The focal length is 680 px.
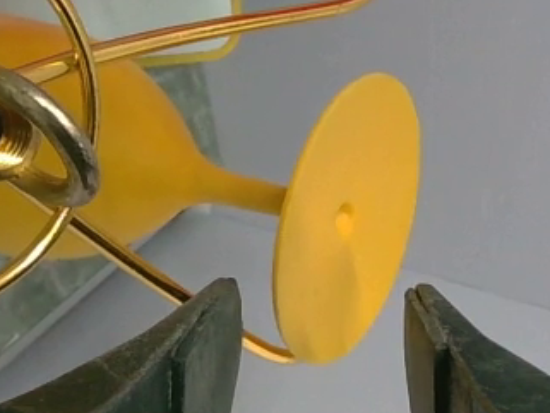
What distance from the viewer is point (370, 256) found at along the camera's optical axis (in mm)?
189

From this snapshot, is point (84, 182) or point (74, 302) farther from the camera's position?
point (74, 302)

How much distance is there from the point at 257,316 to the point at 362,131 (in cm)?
44.6

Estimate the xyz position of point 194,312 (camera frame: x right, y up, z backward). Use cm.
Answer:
(-1.4, -1.9, -12.1)

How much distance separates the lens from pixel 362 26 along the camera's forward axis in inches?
20.71

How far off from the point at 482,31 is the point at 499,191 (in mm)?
130

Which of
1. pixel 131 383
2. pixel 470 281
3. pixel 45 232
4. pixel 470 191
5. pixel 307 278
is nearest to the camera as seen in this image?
pixel 131 383

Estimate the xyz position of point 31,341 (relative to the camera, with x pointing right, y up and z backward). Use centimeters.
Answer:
(-20.0, -11.3, -58.0)

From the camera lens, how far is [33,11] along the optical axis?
1.294ft

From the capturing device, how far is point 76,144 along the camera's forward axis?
87 mm

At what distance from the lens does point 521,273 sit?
552mm

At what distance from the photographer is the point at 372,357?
1.770 feet

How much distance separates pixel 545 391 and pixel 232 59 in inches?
22.35

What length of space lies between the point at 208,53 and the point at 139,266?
32.5 centimetres

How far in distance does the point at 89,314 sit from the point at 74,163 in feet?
1.82

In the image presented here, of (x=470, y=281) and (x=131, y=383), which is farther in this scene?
(x=470, y=281)

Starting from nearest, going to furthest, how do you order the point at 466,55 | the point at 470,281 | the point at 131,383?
the point at 131,383
the point at 466,55
the point at 470,281

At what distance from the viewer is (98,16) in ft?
1.36

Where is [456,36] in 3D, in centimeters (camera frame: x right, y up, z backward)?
(13.4, 12.5, -48.7)

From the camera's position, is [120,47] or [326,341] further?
[326,341]

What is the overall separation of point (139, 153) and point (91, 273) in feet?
1.40

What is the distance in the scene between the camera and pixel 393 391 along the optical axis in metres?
0.51

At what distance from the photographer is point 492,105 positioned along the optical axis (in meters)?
0.50
